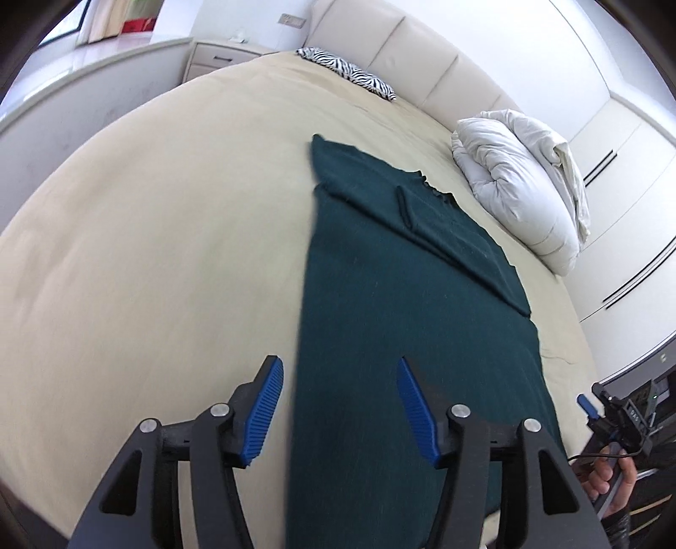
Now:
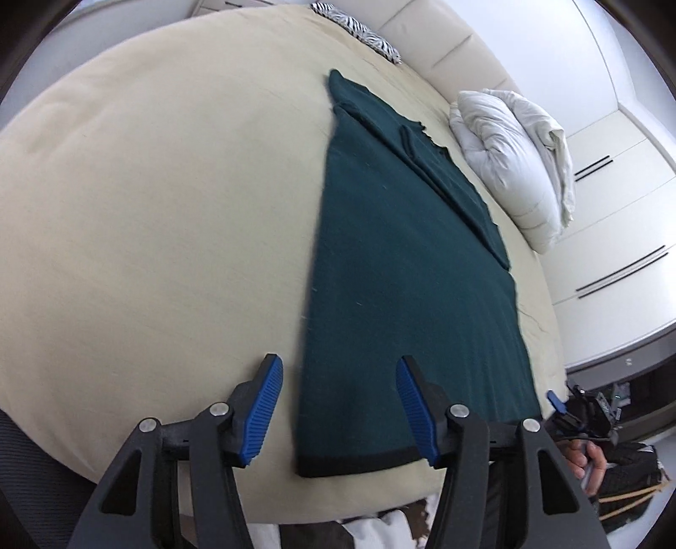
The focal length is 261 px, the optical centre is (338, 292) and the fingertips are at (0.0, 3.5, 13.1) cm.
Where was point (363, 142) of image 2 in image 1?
[350, 230]
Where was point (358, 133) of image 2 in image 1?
[344, 219]
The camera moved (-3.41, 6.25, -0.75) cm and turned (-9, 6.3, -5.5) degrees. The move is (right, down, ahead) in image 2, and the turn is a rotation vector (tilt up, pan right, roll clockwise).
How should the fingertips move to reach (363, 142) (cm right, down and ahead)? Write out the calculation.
Same point in image 1: (350, 230)
Lens distortion: too large to triangulate
Depth by eye ≈ 24.7 cm
Right of the camera ≈ 2.8 cm
Down from the camera ≈ -16.2 cm
Offset = (right, down, depth) − fingertips = (2.8, -16.2, 24.7) − (0.0, 3.5, 13.1) = (2.8, -19.7, 11.6) cm
Would closing now pinch that exact spot? no
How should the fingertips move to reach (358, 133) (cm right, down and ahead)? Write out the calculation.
Same point in image 1: (344, 219)
Lens distortion: too large to triangulate
Depth by eye ≈ 24.7 cm
Right of the camera ≈ 2.3 cm
Down from the camera ≈ -17.5 cm
Offset = (right, down, depth) − fingertips = (2.3, -17.5, 24.7) − (0.0, 3.5, 13.1) = (2.3, -21.0, 11.6) cm
Would closing now pinch that exact spot? no
